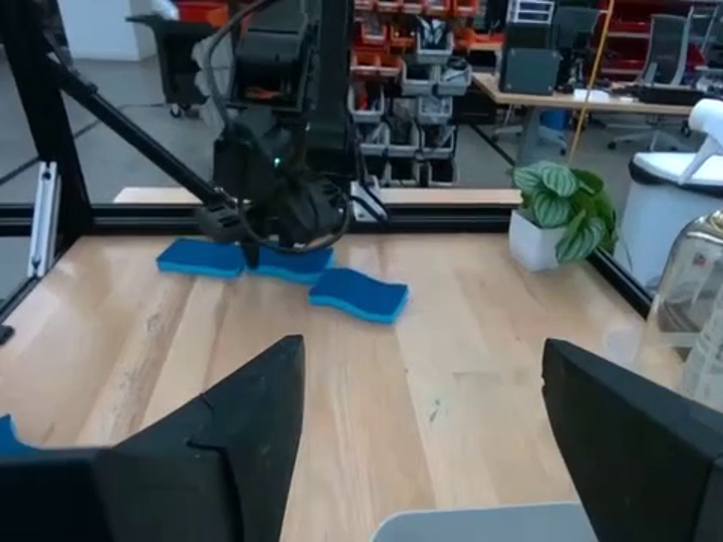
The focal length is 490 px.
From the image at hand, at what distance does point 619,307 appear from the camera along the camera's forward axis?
0.588 m

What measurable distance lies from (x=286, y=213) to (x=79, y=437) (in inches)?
10.84

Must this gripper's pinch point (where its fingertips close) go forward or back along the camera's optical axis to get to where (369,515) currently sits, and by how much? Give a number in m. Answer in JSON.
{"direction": "forward", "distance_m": 0.242}

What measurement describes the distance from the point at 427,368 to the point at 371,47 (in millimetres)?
1979

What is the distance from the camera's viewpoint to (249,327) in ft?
1.767

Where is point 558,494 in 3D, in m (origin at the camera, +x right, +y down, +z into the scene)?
(0.151, 0.172, 0.366)

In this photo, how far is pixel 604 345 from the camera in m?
0.524

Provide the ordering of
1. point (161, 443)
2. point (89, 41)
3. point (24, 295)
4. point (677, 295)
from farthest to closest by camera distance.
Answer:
point (89, 41)
point (24, 295)
point (677, 295)
point (161, 443)

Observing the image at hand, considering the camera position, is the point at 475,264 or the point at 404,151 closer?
the point at 475,264

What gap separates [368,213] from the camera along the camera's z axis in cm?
75.0

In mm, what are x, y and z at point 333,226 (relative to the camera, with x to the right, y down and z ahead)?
(-31, -50, 552)

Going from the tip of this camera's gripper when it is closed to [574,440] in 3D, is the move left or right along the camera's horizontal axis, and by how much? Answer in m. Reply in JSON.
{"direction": "right", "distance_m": 0.025}

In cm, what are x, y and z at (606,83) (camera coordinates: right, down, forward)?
(122.2, -93.6, 237.9)

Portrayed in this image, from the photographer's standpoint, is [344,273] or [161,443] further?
[344,273]

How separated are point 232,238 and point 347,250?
205mm

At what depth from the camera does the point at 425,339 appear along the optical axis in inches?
20.76

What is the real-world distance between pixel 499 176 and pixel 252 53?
3151mm

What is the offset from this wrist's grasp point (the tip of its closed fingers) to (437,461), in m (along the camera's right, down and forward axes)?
(0.047, 0.135, 0.284)

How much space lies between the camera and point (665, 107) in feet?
6.913

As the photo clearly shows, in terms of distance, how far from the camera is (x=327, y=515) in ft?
1.149

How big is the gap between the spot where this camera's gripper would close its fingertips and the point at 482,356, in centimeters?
42.0

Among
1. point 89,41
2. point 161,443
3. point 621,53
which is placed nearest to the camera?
point 161,443

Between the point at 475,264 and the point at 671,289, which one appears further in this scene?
the point at 475,264

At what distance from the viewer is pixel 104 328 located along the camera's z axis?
1.739 ft

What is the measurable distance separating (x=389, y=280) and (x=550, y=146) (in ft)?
11.042

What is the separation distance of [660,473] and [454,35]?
2.328m

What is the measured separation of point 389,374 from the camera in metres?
0.479
